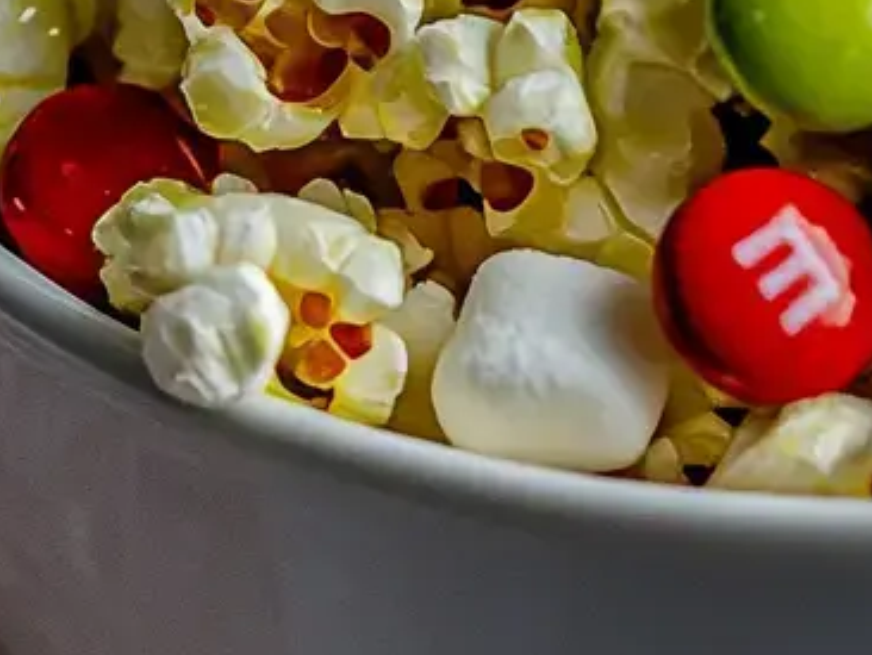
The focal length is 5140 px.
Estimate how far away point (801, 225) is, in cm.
27.6
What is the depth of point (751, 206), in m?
0.276
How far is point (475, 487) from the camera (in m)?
0.274
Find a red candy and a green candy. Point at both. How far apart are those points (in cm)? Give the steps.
Red candy: pixel (770, 287), depth ~ 27.3 cm
Green candy: pixel (832, 8), depth ~ 27.8 cm
Offset in the image plane ~ 1.5 cm
Depth offset = 27.8 - 27.3 = 0.5 cm
Distance = sqrt(offset in the image plane**2 + depth offset**2) = sqrt(1.5**2 + 0.5**2) = 1.6 cm
